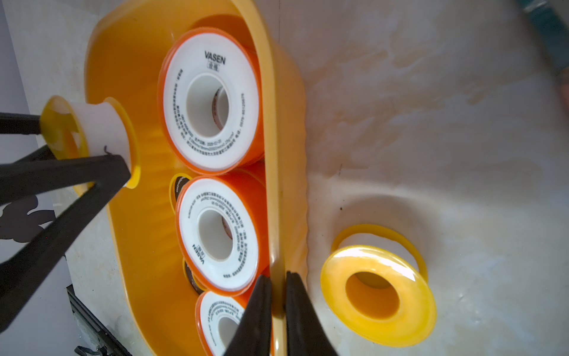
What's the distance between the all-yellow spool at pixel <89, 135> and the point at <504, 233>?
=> 0.224 m
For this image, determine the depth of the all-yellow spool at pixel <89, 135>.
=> 0.111 m
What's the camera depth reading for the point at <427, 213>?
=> 0.113 m
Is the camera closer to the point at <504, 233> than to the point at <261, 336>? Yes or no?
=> No
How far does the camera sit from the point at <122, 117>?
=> 0.129 m
